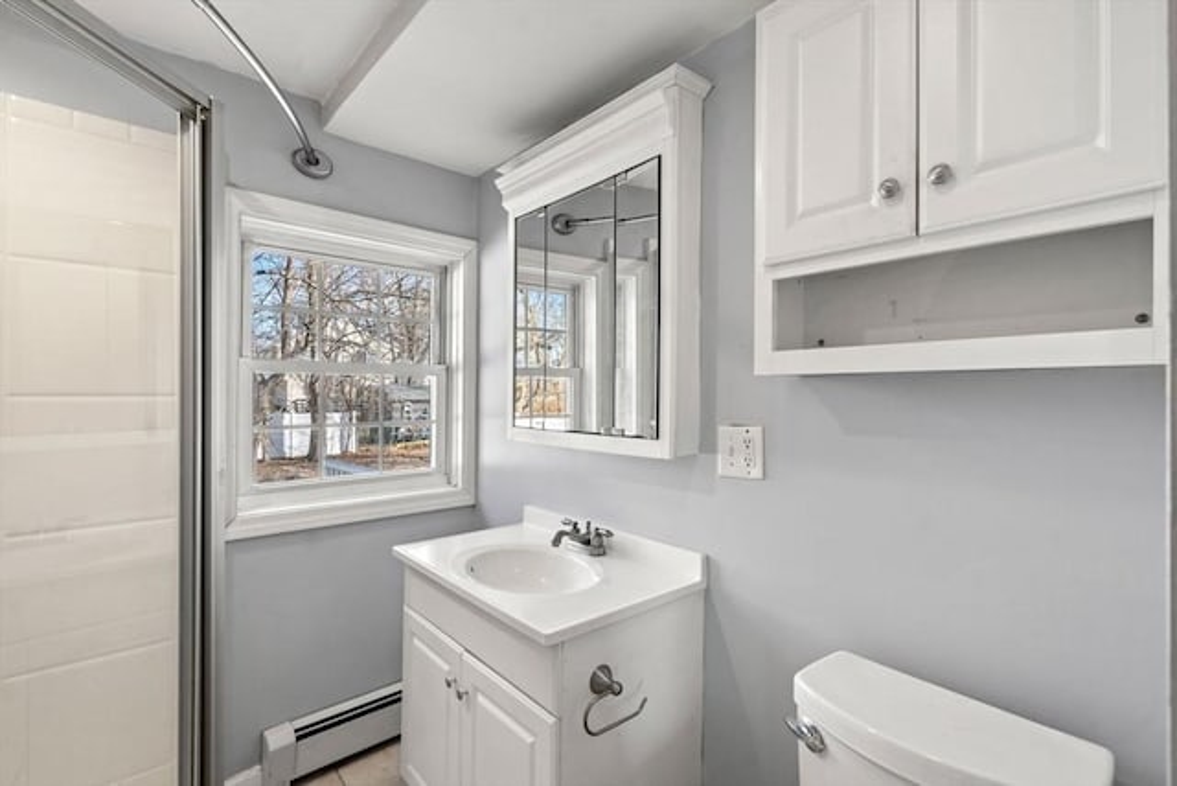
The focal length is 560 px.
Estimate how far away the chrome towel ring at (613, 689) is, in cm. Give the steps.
Edges: (599, 664), (599, 736)
Physical size: about 16.1 cm
Size in pixels = 736 - 664 = 72 px
Depth = focal length * physical size / size in pixels = 560 * 16.1 / 72 = 125.2 cm
